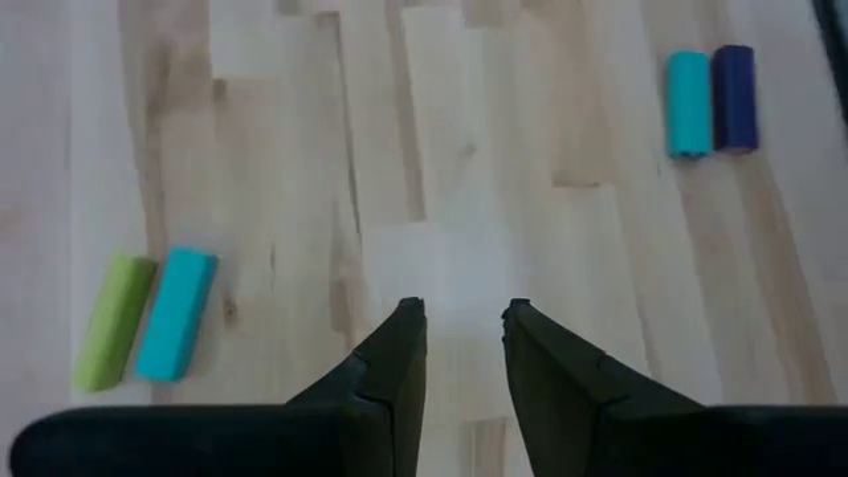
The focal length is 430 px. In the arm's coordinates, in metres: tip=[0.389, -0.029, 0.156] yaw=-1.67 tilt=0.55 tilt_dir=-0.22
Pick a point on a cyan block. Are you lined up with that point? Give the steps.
Cyan block: at (174, 314)
Spot straight below the gripper: (426, 325)
Error right in the image: about -0.145 m
Error up in the image: about 0.006 m
Image right, in the arm's axes = (cos(yaw), sin(yaw)) = (cos(-1.67), sin(-1.67)) = (-0.099, -0.995)
Image up, in the arm's axes = (-sin(yaw), cos(yaw)) = (0.995, -0.099)
Move = error right * image right + error up * image up = -0.145 * (-0.099, -0.995) + 0.006 * (0.995, -0.099) = (0.020, 0.144) m
New position = tip + move = (0.389, -0.029) + (0.020, 0.144) = (0.409, 0.115) m
Length of the move = sqrt(0.020^2 + 0.144^2) = 0.145 m
Lined up (within 0.02 m)? 0.145 >= 0.02, so no
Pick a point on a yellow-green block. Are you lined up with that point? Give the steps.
Yellow-green block: at (114, 319)
Spot straight below the gripper: (426, 325)
Error right in the image: about -0.178 m
Error up in the image: about 0.002 m
Image right, in the arm's axes = (cos(yaw), sin(yaw)) = (cos(-1.67), sin(-1.67)) = (-0.099, -0.995)
Image up, in the arm's axes = (-sin(yaw), cos(yaw)) = (0.995, -0.099)
Move = error right * image right + error up * image up = -0.178 * (-0.099, -0.995) + 0.002 * (0.995, -0.099) = (0.020, 0.177) m
New position = tip + move = (0.389, -0.029) + (0.020, 0.177) = (0.409, 0.148) m
Length of the move = sqrt(0.020^2 + 0.177^2) = 0.178 m
Lined up (within 0.02 m)? 0.178 >= 0.02, so no
